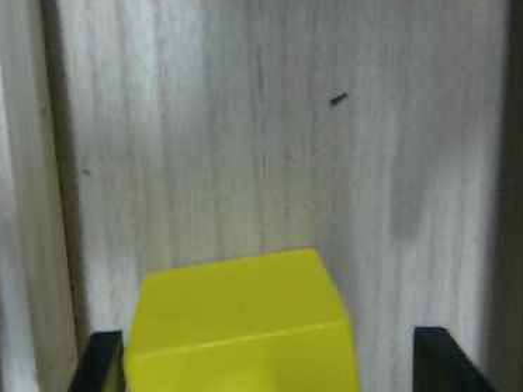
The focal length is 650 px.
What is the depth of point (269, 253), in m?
0.186
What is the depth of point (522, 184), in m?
0.185
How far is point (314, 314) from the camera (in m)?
0.142
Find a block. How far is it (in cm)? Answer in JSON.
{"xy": [239, 364], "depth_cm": 13.7}
